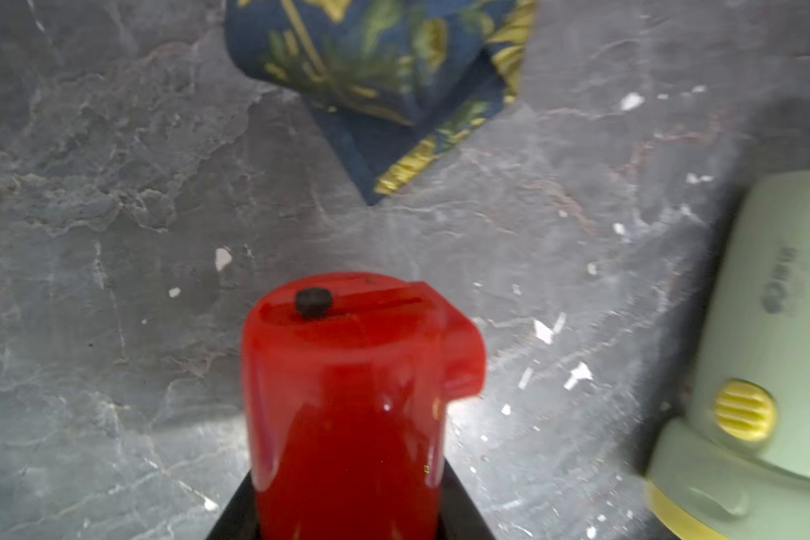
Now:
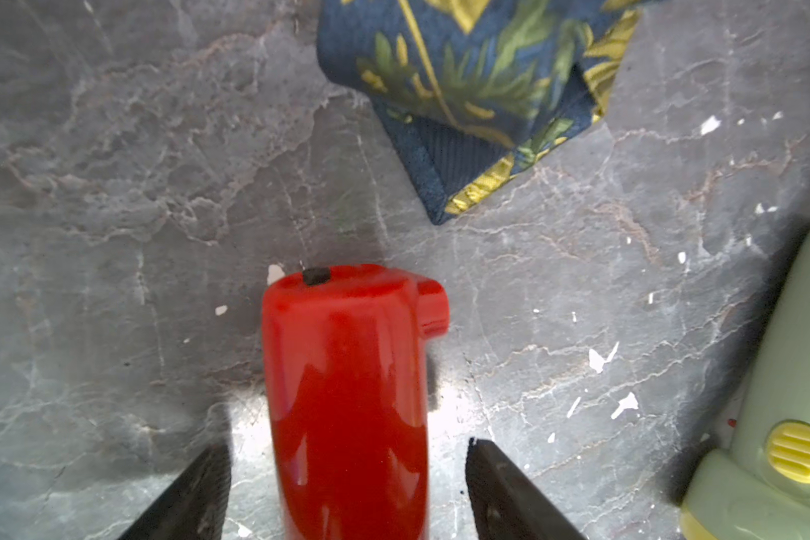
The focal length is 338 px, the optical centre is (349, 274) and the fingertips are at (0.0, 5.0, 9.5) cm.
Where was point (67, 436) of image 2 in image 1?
[39, 413]
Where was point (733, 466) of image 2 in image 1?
[688, 432]
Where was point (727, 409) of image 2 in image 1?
[685, 378]
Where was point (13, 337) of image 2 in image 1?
out of view
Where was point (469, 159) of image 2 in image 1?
[395, 143]
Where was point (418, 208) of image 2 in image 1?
[352, 191]
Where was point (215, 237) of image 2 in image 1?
[165, 224]
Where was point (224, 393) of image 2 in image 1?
[182, 370]
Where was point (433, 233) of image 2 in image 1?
[369, 213]
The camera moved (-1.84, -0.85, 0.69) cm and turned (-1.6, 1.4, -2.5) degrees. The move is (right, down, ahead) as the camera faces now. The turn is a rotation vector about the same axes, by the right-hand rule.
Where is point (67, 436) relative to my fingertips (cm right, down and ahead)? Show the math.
Same point in image 1: (39, 413)
Lens distortion: small
Corrected for the turn = (39, 413) rotated by (1.6, -1.4, 2.5) degrees = (21, 391)
Shift in x = 21 - 67 = -46 px
Pixels from centre = 21 - 349 = -328 px
Depth = (focal length × move right - pixels from centre × move ahead) / shift = (338 × (-1.84) - (-328) × 0.69) / (-46) = (-621.92 - (-226.32)) / (-46) = -395.6 / (-46) = 8.6 cm
Right of the camera ≈ -7.2 cm
Down from the camera ≈ 3.9 cm
Offset = (right, down, depth) - fingertips = (-7.2, 3.9, 8.6) - (0.0, 5.0, 9.5) = (-7.2, -1.1, -0.9) cm
Between the fingers? no
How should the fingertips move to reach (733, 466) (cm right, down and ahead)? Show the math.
Same point in image 1: (688, 432)
Lens distortion: small
Corrected for the turn = (688, 432) rotated by (1.6, -1.4, 2.5) degrees = (661, 431)
Shift in x = 661 - 733 = -72 px
Pixels from centre = 661 - 349 = 312 px
Depth = (focal length × move right - pixels from centre × move ahead) / shift = (338 × (-1.84) - 312 × 0.69) / (-72) = (-621.92 - 215.28) / (-72) = -837.2 / (-72) = 11.6 cm
Right of the camera ≈ 13.2 cm
Down from the camera ≈ 6.2 cm
Offset = (right, down, depth) - fingertips = (13.2, 6.2, 11.6) - (0.0, 5.0, 9.5) = (13.2, 1.2, 2.1) cm
Between the fingers? no
